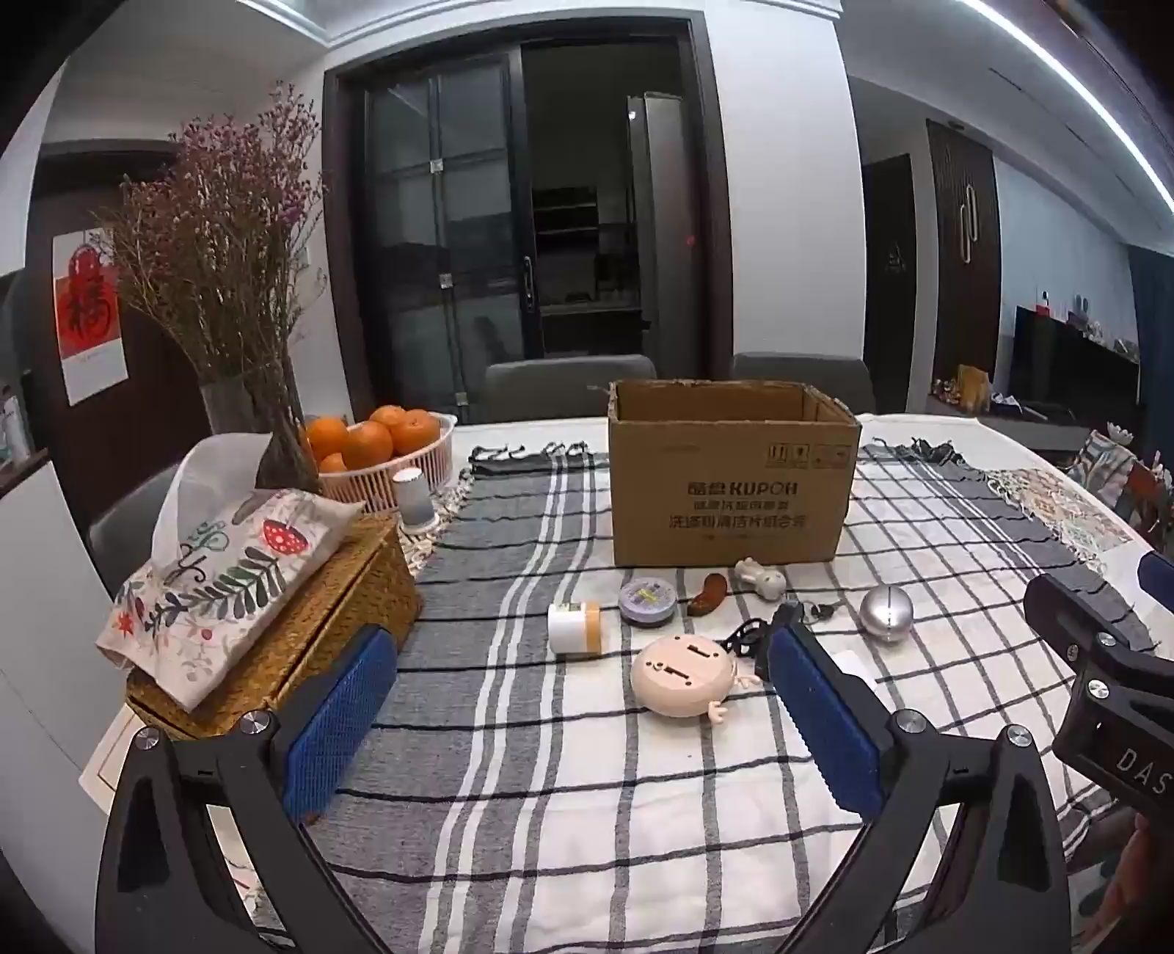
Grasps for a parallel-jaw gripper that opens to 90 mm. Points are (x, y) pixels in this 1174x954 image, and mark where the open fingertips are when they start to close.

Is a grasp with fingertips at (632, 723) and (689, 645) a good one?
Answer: Yes

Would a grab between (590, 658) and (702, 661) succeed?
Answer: No

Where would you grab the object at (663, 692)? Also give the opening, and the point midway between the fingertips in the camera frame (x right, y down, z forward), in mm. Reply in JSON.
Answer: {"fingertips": [[619, 681], [743, 693]], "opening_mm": 90, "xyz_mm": [71, 135, 296]}

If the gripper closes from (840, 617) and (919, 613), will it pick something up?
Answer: Yes

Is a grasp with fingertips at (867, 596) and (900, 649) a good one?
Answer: Yes

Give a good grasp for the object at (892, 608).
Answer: [[848, 606], [918, 636]]

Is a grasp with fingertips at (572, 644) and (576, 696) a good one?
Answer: No

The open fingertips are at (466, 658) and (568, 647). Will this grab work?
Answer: No

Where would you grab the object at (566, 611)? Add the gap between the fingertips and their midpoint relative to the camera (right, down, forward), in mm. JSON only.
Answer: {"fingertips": [[525, 644], [627, 640]], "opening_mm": 82, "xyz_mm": [-5, 114, 344]}

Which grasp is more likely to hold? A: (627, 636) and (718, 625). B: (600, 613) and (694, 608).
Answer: B

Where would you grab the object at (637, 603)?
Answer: [[608, 607], [687, 608]]

